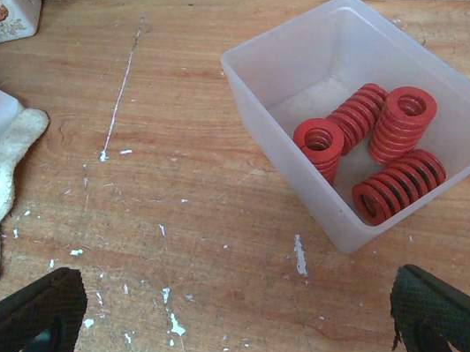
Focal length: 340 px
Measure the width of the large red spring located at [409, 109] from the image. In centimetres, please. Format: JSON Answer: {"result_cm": 2.8}
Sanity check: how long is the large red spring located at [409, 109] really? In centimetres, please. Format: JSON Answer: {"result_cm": 5.6}
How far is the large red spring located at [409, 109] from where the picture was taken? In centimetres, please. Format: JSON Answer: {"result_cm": 21.8}
